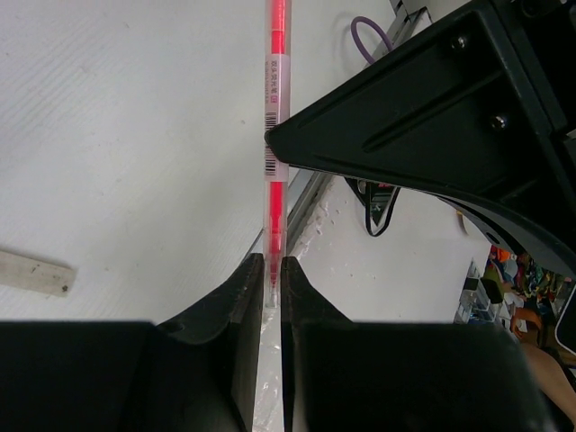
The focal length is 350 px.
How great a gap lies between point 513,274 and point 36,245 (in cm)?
346.7

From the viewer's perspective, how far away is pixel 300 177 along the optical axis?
433mm

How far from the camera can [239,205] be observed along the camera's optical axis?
1.197 ft

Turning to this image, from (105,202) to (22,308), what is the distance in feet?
0.302

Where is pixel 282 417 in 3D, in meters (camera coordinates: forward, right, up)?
(0.412, -0.003, -0.231)

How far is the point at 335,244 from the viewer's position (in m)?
0.475

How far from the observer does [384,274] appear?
565 mm

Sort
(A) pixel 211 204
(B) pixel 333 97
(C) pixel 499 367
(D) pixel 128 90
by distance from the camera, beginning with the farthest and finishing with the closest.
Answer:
(A) pixel 211 204 > (D) pixel 128 90 > (B) pixel 333 97 > (C) pixel 499 367

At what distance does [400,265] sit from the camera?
59.9cm

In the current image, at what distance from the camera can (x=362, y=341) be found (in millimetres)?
33

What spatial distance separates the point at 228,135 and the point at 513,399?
1.137 ft

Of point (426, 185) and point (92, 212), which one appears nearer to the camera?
point (426, 185)

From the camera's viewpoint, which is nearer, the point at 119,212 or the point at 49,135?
the point at 49,135

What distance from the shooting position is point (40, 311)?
247 mm

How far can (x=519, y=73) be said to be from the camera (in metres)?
0.106

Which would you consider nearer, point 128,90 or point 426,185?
point 426,185

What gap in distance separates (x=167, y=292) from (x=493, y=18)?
295 mm

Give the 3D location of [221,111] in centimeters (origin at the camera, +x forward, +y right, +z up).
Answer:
(34.6, -6.2, 10.9)

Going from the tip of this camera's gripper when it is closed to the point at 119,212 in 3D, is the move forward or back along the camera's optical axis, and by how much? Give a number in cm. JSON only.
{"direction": "forward", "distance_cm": 13.3}

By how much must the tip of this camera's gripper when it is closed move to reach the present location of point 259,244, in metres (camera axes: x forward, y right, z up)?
(0.236, -0.021, -0.008)

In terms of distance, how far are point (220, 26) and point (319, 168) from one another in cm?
28.3

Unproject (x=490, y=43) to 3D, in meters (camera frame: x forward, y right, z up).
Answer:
(0.106, 0.063, 0.054)

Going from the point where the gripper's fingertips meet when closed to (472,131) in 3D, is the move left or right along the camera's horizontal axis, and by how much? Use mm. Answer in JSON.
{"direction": "right", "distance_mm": 71}

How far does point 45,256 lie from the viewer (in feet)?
0.812

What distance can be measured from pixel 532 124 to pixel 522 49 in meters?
0.023

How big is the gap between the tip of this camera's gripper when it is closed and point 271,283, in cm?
0.9

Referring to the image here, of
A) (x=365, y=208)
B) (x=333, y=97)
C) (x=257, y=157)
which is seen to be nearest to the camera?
(x=333, y=97)
